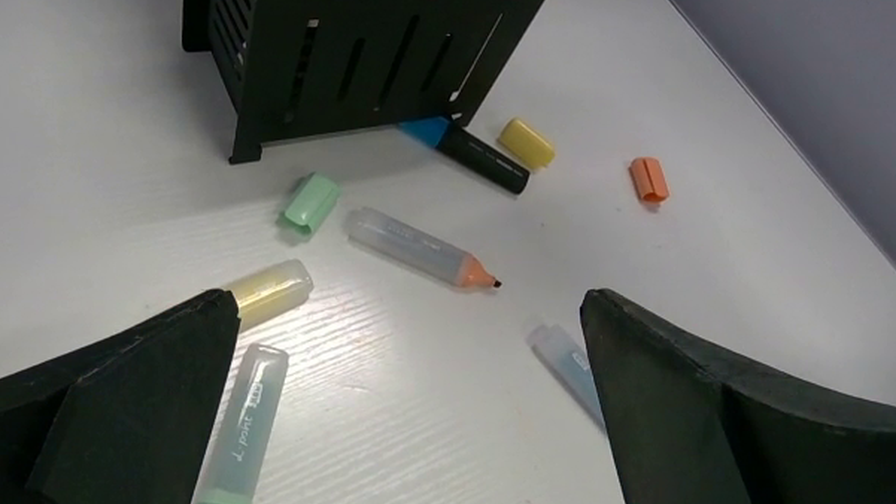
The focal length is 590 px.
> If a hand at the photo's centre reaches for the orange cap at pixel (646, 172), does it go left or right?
right
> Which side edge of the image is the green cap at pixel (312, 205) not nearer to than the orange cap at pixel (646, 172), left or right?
right
